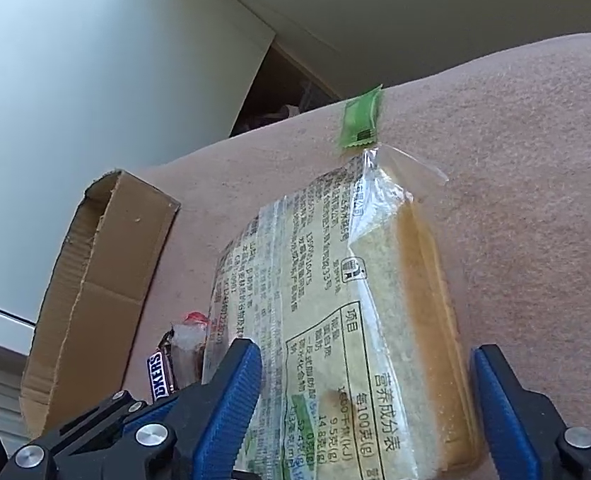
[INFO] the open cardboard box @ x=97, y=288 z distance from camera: 33.0 centimeters
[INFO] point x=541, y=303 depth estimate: 12.9 centimeters
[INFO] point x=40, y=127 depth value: 50.2 centimeters
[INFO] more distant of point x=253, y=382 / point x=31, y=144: Point x=31, y=144
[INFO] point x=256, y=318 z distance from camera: 14.5 centimeters
